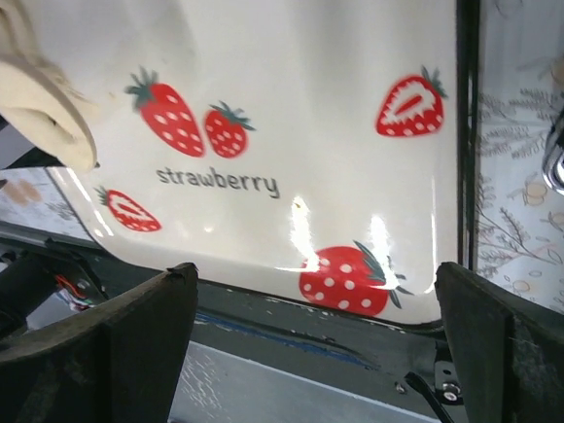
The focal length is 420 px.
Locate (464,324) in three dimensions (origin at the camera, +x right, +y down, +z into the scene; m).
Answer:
(0.052, 0.032, 0.115)

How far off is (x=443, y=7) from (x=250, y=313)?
1.053 feet

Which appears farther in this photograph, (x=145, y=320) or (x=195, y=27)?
(x=195, y=27)

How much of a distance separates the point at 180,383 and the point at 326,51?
0.59 meters

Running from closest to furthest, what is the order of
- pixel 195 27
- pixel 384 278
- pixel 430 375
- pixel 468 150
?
pixel 468 150 < pixel 195 27 < pixel 384 278 < pixel 430 375

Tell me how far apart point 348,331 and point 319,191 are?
147 millimetres

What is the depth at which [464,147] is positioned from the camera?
199 millimetres

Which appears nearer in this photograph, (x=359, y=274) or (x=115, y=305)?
(x=115, y=305)

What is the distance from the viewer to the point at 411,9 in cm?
17.3

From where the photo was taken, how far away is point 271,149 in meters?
0.26

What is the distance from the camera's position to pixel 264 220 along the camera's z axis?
30.7 cm

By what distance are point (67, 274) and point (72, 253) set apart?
49 mm

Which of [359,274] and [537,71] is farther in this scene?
[359,274]

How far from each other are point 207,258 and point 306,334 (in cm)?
11.4

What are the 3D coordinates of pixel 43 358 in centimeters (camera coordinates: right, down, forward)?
(-3.8, 2.4, 7.1)

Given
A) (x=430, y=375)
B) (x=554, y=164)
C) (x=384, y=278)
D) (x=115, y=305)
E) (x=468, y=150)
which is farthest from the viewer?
(x=430, y=375)

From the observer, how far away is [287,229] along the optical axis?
0.30 m

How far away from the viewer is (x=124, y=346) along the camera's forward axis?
3.79 inches

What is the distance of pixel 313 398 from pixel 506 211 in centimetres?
33.6

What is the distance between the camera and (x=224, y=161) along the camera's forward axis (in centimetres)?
28.9

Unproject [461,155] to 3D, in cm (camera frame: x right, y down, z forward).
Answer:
(8.9, -2.8, 20.2)

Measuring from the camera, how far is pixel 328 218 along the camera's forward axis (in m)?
0.27

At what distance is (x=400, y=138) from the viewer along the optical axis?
0.698 feet
